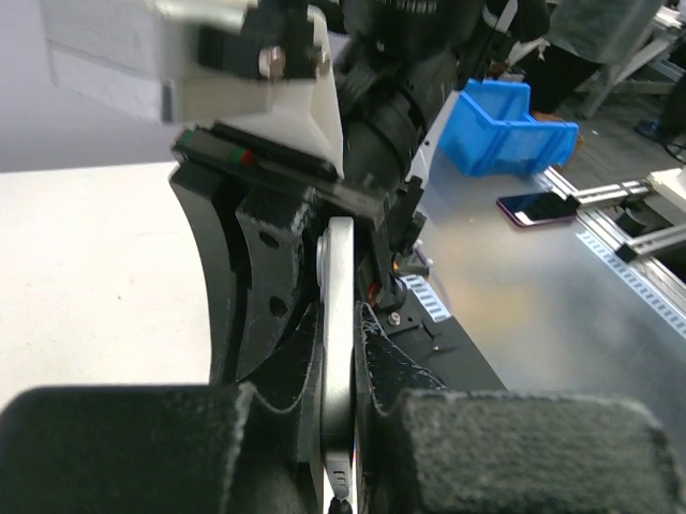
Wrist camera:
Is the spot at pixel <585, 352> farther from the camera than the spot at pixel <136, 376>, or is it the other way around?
The spot at pixel <585, 352>
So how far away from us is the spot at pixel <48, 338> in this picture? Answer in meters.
About 0.377 metres
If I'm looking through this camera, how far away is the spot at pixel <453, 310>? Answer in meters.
About 0.521 metres
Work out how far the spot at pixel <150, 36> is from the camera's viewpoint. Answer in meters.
About 0.080 metres
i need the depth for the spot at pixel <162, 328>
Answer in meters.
About 0.412 metres
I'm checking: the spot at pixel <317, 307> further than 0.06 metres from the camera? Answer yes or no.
Yes
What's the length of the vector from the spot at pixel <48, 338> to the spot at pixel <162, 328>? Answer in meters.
About 0.095 metres
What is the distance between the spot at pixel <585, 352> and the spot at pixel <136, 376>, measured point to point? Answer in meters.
About 0.514 metres
